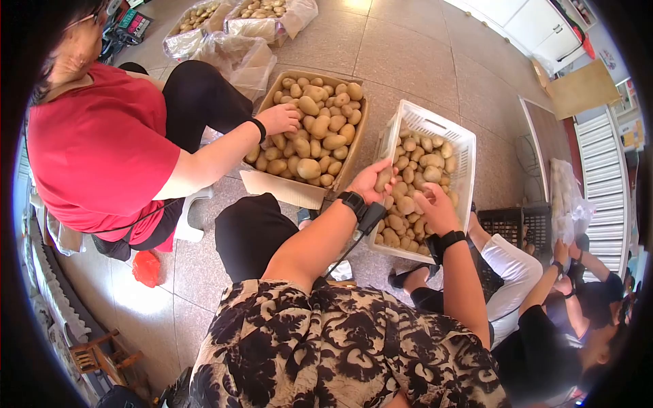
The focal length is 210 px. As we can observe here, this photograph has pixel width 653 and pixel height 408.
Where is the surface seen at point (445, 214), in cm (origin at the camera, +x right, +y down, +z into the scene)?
(22.2, 3.1, 37.6)

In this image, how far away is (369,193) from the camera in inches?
18.00

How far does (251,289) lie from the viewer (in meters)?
0.244

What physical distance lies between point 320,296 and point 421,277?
58.1cm

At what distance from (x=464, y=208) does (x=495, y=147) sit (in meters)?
0.747

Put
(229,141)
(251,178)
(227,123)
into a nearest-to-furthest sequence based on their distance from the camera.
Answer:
1. (229,141)
2. (227,123)
3. (251,178)

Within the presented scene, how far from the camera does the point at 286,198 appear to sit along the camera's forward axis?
0.688 m

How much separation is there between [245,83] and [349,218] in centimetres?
63.9

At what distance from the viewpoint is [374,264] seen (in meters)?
0.806

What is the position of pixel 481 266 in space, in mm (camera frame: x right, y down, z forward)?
(751, 346, 836)

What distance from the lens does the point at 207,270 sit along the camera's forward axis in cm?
73.9

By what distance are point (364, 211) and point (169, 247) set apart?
0.636 metres

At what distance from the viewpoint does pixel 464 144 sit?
66.9 cm

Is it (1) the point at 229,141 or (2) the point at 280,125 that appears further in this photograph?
(2) the point at 280,125

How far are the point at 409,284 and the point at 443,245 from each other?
0.374 meters

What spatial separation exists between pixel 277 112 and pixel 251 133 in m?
0.119

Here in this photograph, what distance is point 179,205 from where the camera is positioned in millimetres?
437

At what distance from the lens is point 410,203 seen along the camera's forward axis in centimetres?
59.2

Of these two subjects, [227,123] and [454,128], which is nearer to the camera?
[227,123]

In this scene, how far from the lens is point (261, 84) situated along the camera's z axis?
704 millimetres

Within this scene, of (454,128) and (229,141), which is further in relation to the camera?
(454,128)

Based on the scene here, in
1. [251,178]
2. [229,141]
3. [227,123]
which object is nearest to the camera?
[229,141]

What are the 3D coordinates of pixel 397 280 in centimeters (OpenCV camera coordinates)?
(24.0, 31.0, 72.7)
